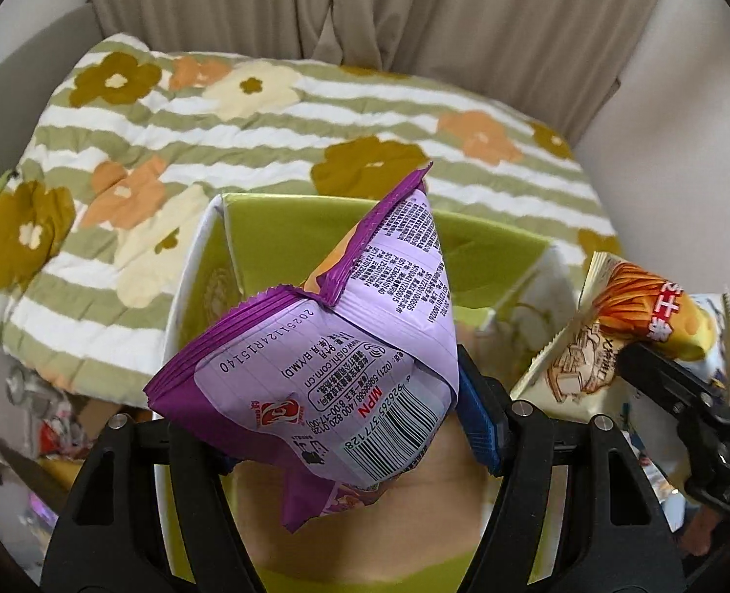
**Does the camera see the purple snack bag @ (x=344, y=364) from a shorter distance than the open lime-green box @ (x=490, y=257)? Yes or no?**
Yes.

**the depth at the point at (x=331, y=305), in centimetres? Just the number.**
7.7

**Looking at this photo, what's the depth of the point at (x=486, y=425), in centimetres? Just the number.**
7.3

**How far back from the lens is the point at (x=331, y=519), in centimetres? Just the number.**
20.0

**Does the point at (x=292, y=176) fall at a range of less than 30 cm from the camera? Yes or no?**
No.

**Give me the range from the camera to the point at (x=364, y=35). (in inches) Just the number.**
28.1

